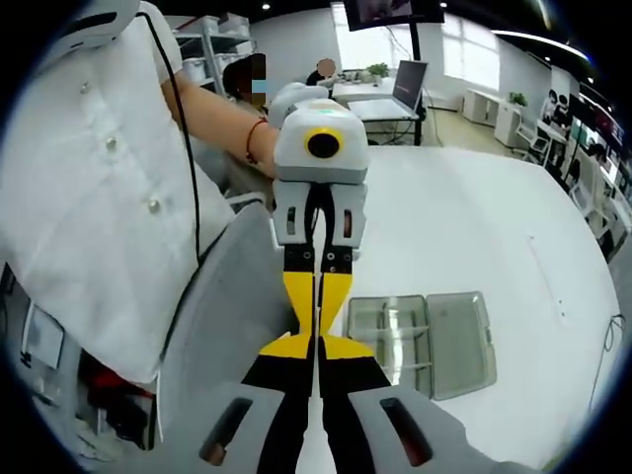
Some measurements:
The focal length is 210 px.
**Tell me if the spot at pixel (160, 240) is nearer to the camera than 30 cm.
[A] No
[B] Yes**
B

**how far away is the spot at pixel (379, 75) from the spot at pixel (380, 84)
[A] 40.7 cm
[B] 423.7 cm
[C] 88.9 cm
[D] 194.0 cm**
A

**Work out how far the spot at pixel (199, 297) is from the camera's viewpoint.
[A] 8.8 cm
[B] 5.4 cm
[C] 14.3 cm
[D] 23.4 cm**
D

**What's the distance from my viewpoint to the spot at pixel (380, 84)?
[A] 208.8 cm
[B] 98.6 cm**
A

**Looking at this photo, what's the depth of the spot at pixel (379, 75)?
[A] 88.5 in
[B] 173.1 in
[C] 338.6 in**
A

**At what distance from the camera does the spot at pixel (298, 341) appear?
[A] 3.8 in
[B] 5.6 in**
A

